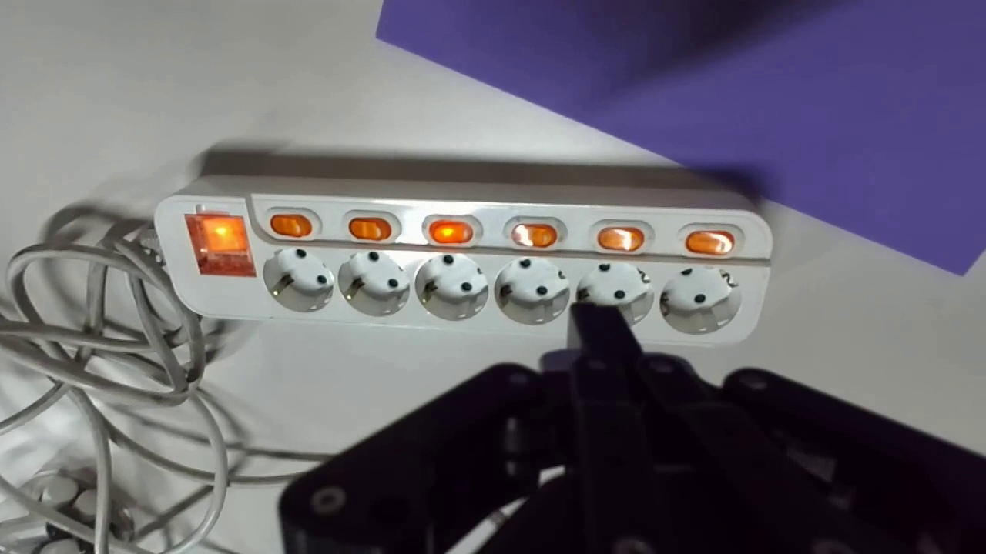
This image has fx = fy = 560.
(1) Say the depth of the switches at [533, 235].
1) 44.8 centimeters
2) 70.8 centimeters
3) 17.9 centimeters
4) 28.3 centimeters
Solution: 4
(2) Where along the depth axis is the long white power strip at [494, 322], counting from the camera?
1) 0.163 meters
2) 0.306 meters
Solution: 2
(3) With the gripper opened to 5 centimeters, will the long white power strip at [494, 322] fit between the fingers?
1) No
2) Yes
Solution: 1
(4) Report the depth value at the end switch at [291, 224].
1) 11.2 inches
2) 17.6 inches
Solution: 1
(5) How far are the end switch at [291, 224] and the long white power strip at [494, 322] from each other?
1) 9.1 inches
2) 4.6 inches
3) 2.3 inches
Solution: 2
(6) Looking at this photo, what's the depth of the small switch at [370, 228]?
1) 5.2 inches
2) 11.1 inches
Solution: 2
